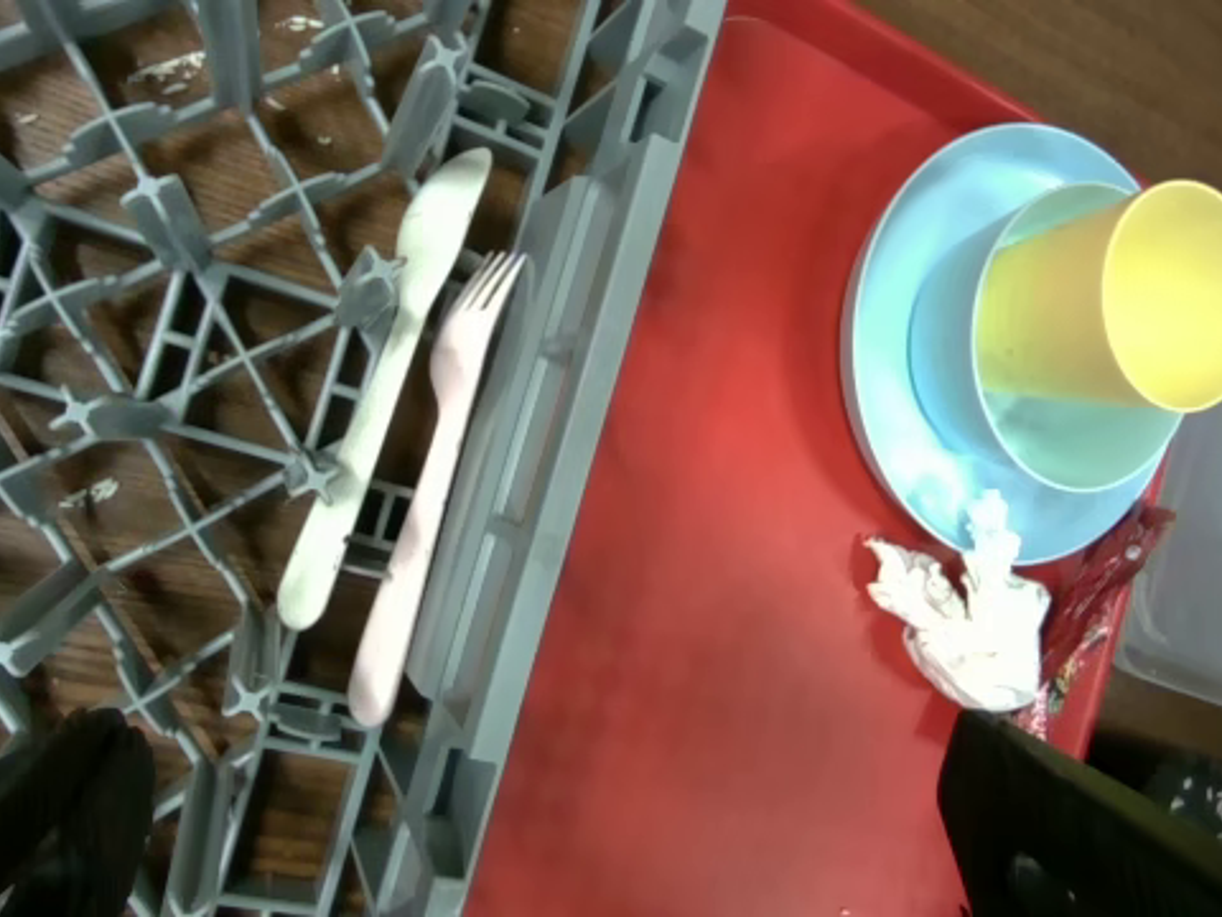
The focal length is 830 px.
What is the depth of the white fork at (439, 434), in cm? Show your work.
True span ≈ 15.3 cm
Opposite edges: (356, 717), (492, 255)
Span in the image = √((492 - 356)² + (717 - 255)²) = 482 px
Distance from the camera = focal length · true span / span in the image = 830 · 15.3 / 482 = 26.3 cm
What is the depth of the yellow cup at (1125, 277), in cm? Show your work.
True span ≈ 6.7 cm
Opposite edges: (1112, 401), (1134, 196)
Span in the image = √((1134 - 1112)² + (401 - 196)²) = 206 px
Distance from the camera = focal length · true span / span in the image = 830 · 6.7 / 206 = 27.0 cm
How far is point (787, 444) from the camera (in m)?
0.334
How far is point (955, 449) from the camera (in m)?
0.344
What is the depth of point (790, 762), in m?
0.342
